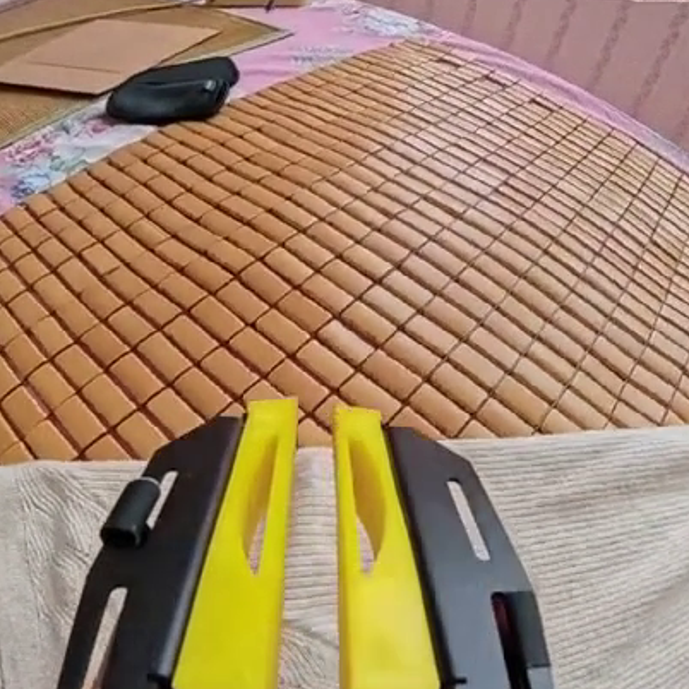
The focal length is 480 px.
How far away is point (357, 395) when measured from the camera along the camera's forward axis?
334 mm

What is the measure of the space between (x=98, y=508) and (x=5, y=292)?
236 millimetres

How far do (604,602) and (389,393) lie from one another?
0.20 m

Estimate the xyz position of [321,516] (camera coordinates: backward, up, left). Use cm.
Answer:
(-26.7, -9.9, 1.3)

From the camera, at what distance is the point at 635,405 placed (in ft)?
1.17

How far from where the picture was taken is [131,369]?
328 mm

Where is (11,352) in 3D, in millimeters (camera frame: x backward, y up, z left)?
(-326, 0, 262)

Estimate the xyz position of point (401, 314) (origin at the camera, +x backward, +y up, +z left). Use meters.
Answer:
(-0.386, 0.024, -0.046)

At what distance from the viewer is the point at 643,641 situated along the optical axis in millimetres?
241

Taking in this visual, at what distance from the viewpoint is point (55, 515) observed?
25.0 centimetres

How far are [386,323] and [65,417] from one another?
25.0cm

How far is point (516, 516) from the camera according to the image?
285mm

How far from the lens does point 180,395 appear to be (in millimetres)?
321

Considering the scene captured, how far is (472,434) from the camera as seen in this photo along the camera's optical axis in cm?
32.6

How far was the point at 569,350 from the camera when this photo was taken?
384 millimetres

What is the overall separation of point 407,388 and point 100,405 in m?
0.22
